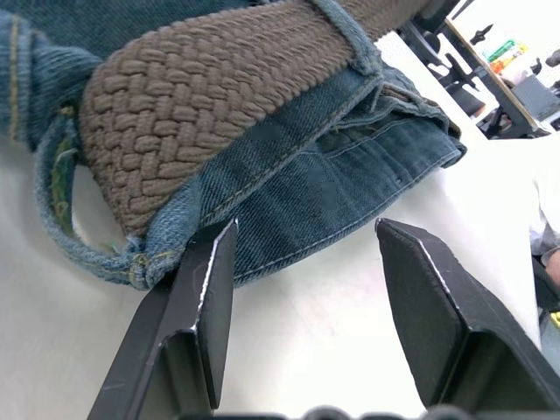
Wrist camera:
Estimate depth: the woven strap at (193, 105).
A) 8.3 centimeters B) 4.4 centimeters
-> A
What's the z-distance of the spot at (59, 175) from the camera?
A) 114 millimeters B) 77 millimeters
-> B
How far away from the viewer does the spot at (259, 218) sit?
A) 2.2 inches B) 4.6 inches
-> B
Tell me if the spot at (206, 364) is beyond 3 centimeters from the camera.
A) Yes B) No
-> A
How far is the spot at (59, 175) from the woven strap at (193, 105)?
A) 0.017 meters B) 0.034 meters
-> B
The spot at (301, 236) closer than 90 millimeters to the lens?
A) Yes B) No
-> B
